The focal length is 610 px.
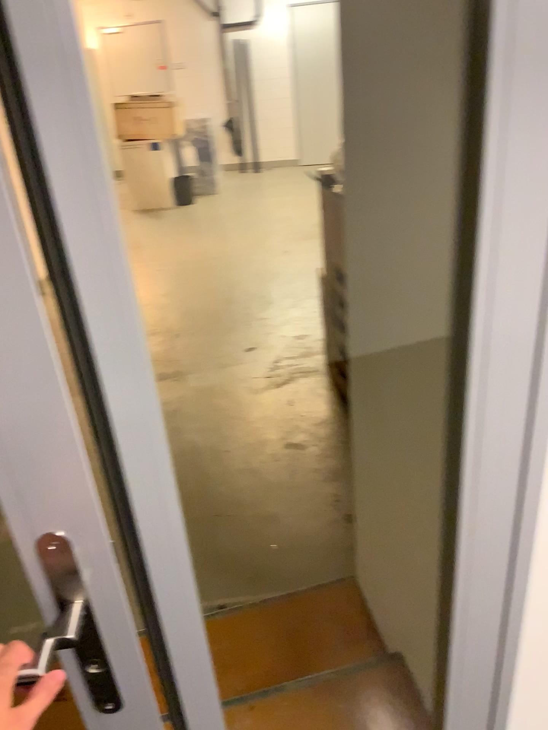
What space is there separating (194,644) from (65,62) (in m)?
0.78

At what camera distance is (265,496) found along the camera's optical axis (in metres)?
2.80

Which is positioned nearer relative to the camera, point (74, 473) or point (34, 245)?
point (34, 245)

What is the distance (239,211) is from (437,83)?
201cm

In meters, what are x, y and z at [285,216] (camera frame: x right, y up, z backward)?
(0.06, 0.67, -2.88)

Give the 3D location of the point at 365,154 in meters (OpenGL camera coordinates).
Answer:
(0.17, 0.38, -1.13)

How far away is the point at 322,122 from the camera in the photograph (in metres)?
2.70

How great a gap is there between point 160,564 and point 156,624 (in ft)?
0.26

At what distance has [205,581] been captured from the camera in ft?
7.80

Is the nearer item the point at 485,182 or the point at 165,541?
the point at 485,182

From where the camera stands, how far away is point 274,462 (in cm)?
301

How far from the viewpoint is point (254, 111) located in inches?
105

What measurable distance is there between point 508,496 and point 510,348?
0.26 metres

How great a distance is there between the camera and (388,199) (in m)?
1.11

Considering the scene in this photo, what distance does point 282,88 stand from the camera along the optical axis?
2594 millimetres

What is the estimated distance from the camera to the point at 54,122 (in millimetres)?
599

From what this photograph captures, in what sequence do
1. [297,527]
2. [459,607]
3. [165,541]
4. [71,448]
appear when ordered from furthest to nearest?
1. [297,527]
2. [459,607]
3. [165,541]
4. [71,448]

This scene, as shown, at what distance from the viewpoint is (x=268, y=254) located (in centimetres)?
297

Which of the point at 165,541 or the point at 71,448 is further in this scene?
the point at 165,541

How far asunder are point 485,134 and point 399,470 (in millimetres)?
905

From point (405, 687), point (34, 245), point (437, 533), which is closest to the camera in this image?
point (34, 245)

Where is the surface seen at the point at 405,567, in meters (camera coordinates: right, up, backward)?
(0.33, -0.53, -1.53)

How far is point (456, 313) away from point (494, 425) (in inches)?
11.7
